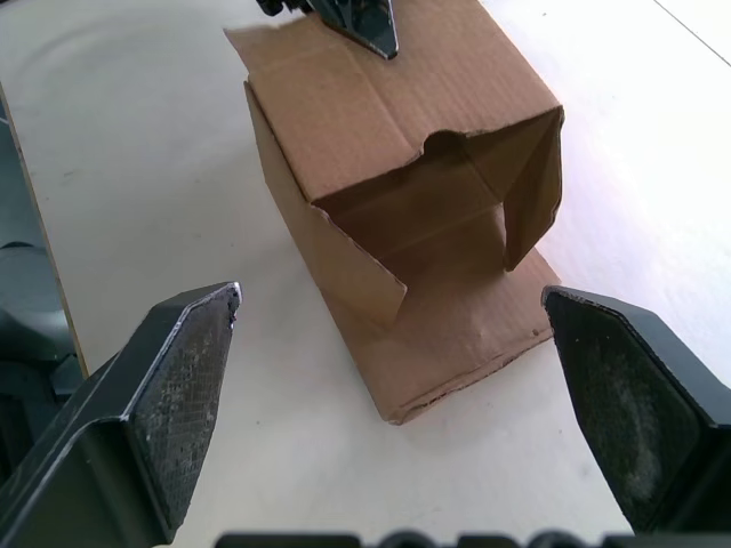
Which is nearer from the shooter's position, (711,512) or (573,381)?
(711,512)

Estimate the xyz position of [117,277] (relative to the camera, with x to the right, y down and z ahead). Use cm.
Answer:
(-10.7, 0.0, 19.1)

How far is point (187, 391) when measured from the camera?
73 mm

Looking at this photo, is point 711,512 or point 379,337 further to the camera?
point 379,337

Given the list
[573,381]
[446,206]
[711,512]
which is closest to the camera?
[711,512]

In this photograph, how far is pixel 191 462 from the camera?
0.075 metres

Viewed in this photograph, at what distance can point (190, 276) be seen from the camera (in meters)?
0.189

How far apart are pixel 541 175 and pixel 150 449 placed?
0.502 ft

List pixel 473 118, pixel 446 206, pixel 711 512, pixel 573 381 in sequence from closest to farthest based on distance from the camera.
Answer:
pixel 711 512, pixel 573 381, pixel 473 118, pixel 446 206

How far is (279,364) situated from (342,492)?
5.1 cm

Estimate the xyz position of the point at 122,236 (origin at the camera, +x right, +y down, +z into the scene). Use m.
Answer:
(-0.109, -0.018, 0.198)

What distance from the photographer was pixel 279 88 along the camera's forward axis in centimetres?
15.4

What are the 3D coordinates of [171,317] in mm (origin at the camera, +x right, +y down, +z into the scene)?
(-33, 7, 75)

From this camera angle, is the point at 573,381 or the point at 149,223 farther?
the point at 149,223

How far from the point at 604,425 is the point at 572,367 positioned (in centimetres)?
1.5

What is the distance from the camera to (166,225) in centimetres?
20.0

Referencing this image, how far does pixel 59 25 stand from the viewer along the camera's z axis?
25.1cm

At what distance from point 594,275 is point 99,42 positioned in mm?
289

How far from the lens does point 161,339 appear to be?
0.228ft

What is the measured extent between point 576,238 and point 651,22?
173 mm

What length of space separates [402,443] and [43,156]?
0.216 metres

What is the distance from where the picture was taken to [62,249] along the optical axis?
0.645 ft

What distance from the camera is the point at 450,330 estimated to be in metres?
0.186
